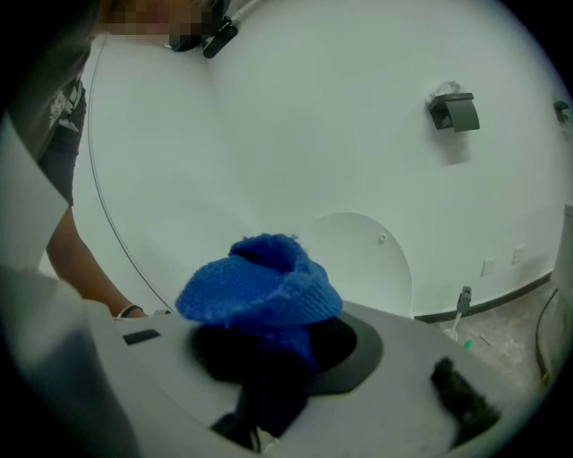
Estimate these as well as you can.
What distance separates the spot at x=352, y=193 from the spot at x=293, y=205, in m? 0.299 meters
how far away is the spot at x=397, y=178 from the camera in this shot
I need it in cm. 40.9 centimeters
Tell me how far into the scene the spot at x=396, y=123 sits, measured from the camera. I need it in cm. 34.1 centimeters
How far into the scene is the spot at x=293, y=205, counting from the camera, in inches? 27.6 inches
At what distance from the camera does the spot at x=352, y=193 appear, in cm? 52.6 centimeters
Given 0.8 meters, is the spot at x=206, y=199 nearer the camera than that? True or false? True
